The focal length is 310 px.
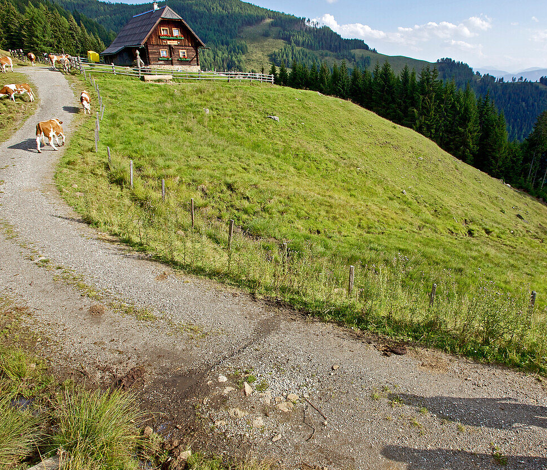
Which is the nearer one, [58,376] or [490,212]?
[58,376]

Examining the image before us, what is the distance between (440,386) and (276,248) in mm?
8476

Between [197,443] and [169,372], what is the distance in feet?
5.47

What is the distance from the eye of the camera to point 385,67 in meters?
68.9

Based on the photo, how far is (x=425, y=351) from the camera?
297 inches

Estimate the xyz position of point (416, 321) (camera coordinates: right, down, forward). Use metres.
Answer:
(3.95, 2.38, 8.57)

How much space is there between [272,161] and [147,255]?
615 inches

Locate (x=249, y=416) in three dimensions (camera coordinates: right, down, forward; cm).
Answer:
(-40, 309, 529)

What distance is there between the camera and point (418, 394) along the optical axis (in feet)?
19.9

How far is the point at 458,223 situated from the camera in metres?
24.9

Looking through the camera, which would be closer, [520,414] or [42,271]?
[520,414]

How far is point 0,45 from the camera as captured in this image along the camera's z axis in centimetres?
6749

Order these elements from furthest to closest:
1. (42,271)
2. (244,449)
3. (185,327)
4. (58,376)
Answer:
(42,271), (185,327), (58,376), (244,449)

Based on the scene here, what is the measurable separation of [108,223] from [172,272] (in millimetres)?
4570

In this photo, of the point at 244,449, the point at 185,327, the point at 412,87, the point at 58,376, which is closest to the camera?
the point at 244,449

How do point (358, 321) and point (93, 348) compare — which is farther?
point (358, 321)

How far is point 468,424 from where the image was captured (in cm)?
544

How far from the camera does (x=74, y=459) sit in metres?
3.93

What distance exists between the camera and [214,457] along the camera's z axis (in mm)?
4546

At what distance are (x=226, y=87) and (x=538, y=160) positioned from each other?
7381 centimetres

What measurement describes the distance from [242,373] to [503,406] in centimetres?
507

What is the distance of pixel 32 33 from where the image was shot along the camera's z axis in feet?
227

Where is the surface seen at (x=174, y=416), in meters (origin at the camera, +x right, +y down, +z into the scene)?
(-1.62, 2.98, 5.13)
